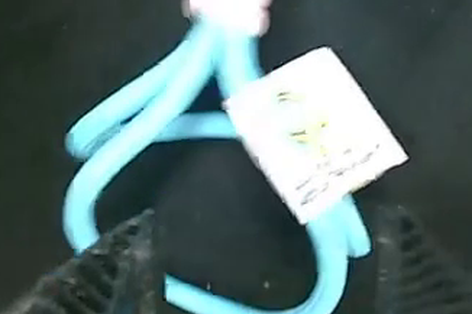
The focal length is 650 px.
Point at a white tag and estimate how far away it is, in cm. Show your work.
Pixel: (314, 132)
Opposite edges: (275, 71), (350, 191)
Size in the image = sqrt((350 - 275)^2 + (191 - 71)^2) = 142 px
Physical size ≈ 3.2 cm
Distance = focal length * physical size / size in the image = 650 * 3.2 / 142 = 14.6 cm
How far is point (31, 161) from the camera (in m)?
0.160
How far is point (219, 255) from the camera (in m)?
0.167
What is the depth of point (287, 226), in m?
0.165
